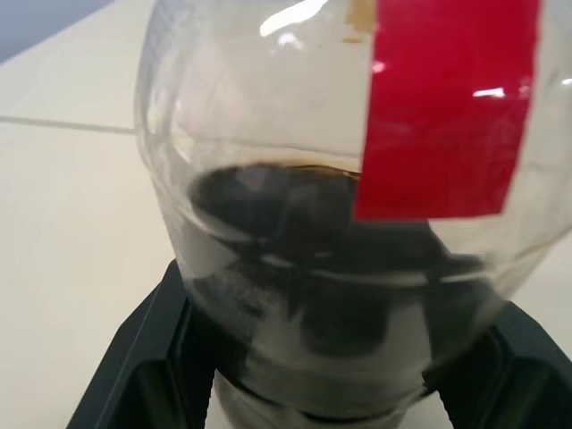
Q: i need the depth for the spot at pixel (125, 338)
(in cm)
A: 6.2 cm, roughly.
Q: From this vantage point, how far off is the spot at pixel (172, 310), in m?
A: Somewhere near 0.066 m.
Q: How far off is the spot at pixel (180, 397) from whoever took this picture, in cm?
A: Around 6.3 cm.
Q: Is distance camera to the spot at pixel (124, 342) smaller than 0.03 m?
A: No
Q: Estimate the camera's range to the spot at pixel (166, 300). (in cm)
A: Depth: 6.8 cm.
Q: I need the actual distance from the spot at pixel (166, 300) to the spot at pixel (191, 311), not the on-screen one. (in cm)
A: roughly 0.5 cm
